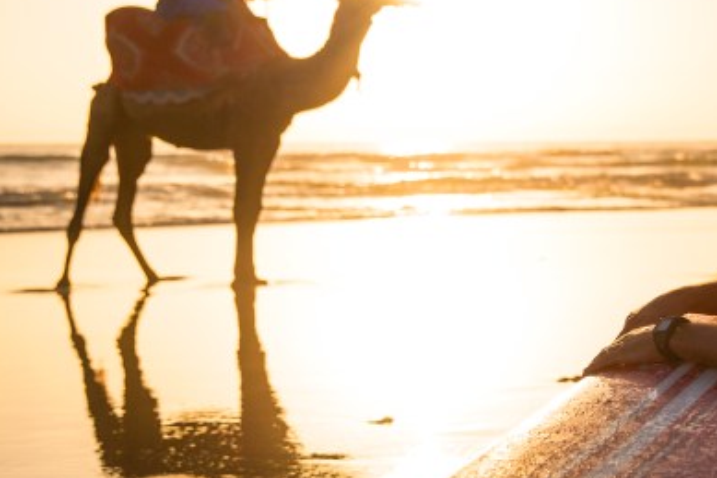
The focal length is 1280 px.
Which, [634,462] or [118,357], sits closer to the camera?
[634,462]

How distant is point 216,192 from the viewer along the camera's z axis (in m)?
24.8

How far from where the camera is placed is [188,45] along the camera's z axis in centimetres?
1027

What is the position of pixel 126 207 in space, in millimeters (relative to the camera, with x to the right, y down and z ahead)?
(-1930, -263, 10936)

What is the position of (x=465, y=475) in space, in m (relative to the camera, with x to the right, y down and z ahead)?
(0.21, 0.47, 2.56)

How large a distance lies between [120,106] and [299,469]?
22.1ft

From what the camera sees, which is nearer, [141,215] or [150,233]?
[150,233]

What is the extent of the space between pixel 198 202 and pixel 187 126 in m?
12.0

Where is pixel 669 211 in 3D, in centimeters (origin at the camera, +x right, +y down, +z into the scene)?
(465, -41, 1887)

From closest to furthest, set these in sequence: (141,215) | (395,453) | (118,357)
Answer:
(395,453), (118,357), (141,215)

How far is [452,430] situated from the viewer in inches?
198

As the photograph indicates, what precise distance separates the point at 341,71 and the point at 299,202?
12.5 metres

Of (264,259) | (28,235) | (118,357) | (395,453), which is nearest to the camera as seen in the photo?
(395,453)

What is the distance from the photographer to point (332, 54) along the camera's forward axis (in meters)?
10.5

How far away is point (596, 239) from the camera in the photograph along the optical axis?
45.8ft

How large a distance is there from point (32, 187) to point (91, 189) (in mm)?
16161

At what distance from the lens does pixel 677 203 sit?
20751 millimetres

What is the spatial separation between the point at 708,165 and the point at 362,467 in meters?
36.0

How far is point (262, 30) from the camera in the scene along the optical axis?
1054cm

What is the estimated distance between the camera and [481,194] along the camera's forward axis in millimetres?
25119

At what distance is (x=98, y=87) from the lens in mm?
10906

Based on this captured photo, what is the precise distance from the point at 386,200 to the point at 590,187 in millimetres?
5472
